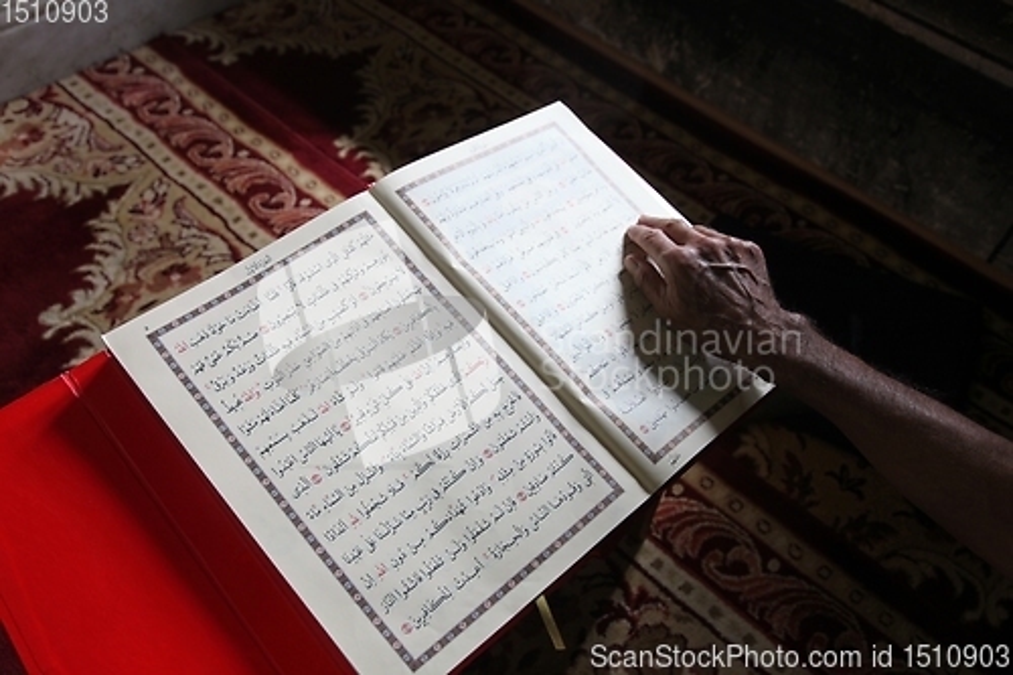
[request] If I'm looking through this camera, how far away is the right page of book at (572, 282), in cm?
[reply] 96.2cm
